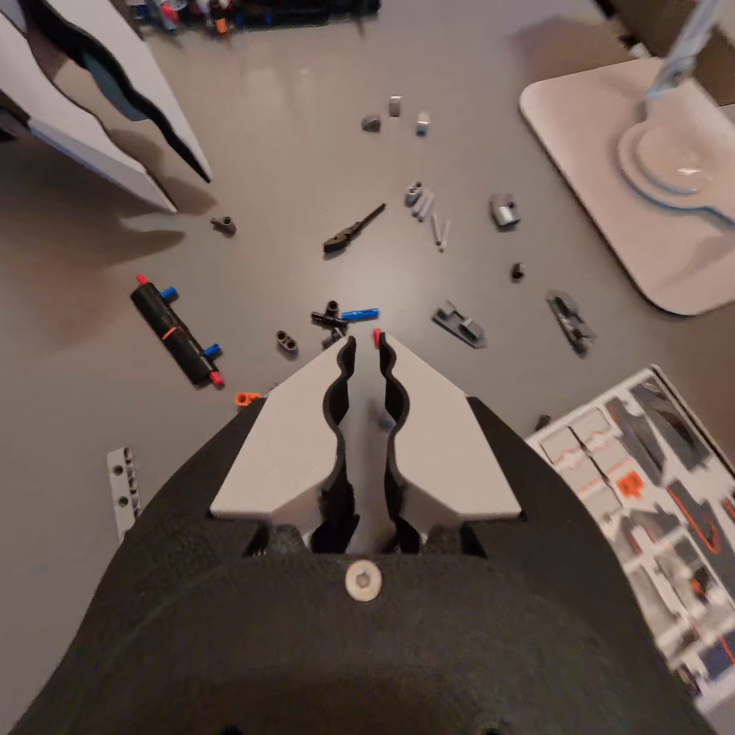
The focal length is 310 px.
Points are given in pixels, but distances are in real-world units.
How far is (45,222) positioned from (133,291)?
0.288ft

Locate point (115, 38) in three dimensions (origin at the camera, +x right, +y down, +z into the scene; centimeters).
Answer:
(-12.8, -16.7, 15.7)

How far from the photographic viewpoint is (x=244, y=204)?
216 millimetres

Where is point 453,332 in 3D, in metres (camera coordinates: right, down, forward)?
(0.056, -0.022, 0.199)

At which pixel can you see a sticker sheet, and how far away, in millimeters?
[656, 497], 176 millimeters

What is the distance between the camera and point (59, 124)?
0.149 meters

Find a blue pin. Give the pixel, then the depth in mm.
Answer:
[360, 315], 195 mm

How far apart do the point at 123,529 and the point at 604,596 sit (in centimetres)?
19.3

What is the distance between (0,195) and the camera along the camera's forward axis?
0.205m

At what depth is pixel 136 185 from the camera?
0.176 metres

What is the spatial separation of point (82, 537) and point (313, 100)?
330mm

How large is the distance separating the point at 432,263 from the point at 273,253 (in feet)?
0.356

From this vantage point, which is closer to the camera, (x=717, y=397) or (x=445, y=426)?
(x=445, y=426)

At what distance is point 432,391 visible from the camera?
9.7 cm

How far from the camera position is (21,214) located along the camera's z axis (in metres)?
0.202

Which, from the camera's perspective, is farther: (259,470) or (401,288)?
(401,288)

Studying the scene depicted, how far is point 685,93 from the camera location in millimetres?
268

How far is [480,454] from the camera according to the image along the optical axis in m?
0.076

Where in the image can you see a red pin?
(376, 336)

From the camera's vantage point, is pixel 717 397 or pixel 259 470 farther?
pixel 717 397
